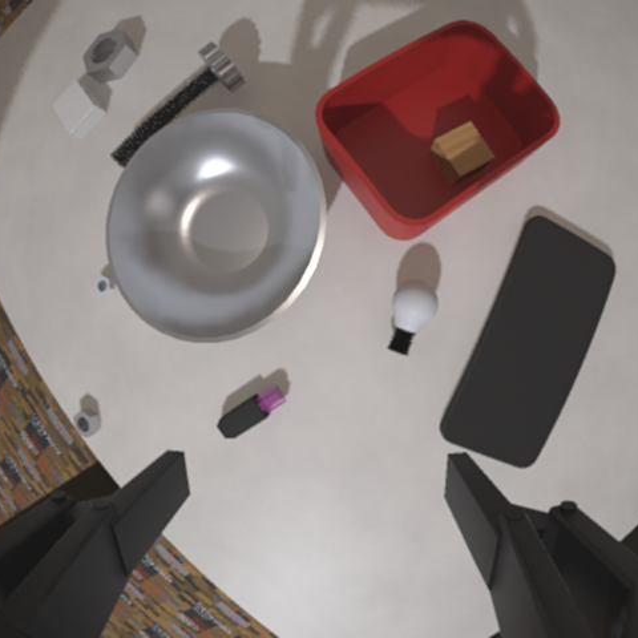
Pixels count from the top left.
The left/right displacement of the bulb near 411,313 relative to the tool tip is 5 cm to the right.
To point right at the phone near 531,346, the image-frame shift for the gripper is up.
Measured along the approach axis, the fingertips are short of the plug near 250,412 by 11 cm.
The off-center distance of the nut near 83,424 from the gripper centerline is 19 cm to the left.
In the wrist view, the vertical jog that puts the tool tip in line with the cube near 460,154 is 14 cm up.
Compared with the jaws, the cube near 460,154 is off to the right.
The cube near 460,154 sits 21 cm from the camera.
